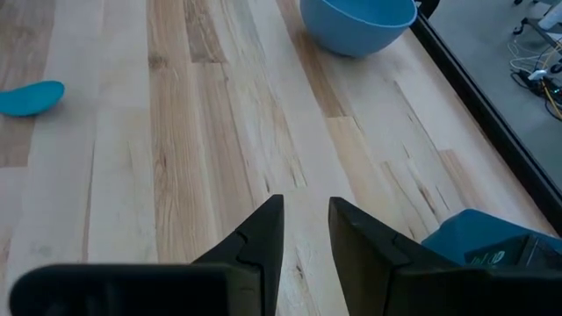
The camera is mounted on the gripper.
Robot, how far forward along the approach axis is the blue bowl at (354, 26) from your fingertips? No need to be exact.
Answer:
roughly 0.25 metres
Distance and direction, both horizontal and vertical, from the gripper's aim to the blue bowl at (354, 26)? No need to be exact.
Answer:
0.07 metres to the right and 0.08 metres up
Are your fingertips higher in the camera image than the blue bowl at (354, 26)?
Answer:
no
